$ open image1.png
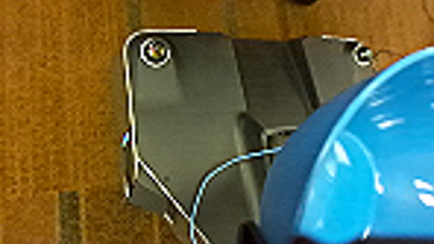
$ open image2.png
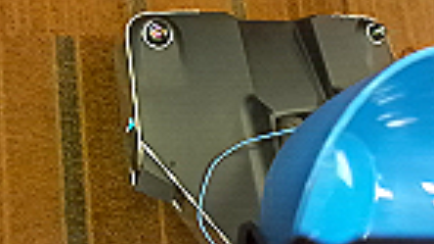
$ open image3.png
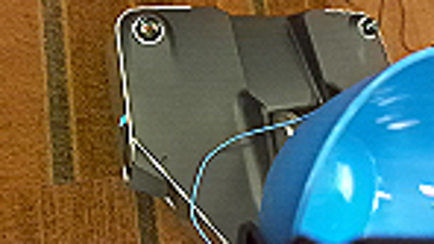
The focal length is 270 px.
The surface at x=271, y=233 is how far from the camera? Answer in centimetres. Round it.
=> Roughly 17 centimeters.
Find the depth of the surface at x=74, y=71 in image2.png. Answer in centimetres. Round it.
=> Estimated at 68 centimeters.
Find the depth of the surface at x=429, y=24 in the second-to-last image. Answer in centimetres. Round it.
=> It's 121 centimeters away.
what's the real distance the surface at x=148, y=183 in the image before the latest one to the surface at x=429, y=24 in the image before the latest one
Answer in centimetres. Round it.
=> Around 144 centimeters.
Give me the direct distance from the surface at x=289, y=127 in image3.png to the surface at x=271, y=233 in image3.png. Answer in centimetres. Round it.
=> My estimate is 30 centimeters.
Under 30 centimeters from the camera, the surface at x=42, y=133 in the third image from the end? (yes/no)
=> no
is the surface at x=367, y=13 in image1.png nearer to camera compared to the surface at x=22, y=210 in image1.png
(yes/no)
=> no
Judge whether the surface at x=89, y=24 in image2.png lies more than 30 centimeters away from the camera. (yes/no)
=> yes
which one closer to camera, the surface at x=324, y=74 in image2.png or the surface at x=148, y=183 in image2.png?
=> The surface at x=148, y=183 in image2.png is closer.
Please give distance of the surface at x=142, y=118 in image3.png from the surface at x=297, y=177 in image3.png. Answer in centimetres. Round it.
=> They're about 32 centimeters apart.
